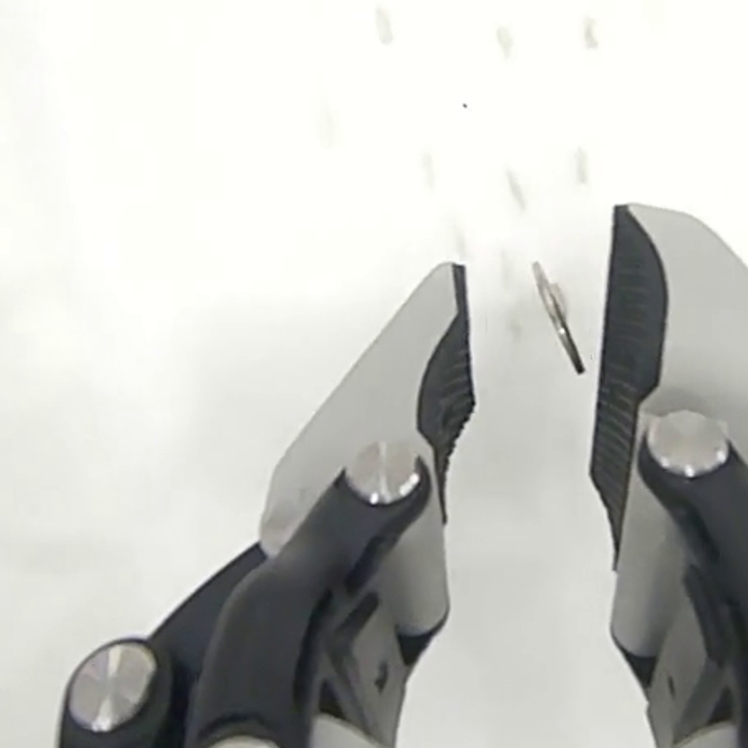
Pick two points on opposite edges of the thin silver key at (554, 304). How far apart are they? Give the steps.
Real size ≈ 2.3 cm
Endpoints: (537, 261), (582, 374)
Apparent size = sqrt((582 - 537)^2 + (374 - 261)^2) = 122 px
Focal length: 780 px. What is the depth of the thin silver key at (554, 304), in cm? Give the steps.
Distance from the camera = focal length * real size / apparent size = 780 * 2.3 / 122 = 14.7 cm
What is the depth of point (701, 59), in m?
0.154
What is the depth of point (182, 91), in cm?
15.9
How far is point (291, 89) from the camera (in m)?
0.157
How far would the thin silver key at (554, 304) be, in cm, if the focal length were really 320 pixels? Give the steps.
Distance from the camera = focal length * real size / apparent size = 320 * 2.3 / 122 = 6.0 cm
